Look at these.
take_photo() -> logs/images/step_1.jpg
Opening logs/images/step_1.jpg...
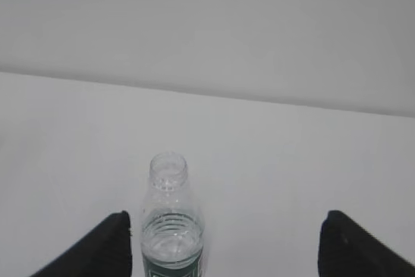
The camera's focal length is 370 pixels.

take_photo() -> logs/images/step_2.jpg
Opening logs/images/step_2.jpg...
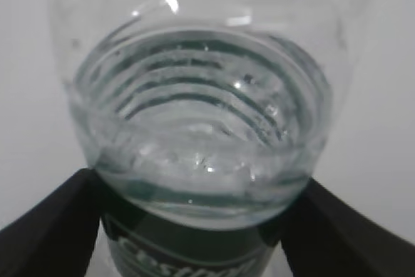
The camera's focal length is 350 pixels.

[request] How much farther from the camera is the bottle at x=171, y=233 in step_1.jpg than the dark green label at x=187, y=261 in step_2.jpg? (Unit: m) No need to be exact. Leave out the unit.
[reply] 0.23
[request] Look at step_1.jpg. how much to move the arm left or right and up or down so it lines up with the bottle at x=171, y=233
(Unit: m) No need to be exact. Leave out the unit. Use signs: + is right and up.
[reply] [-0.04, -0.12]
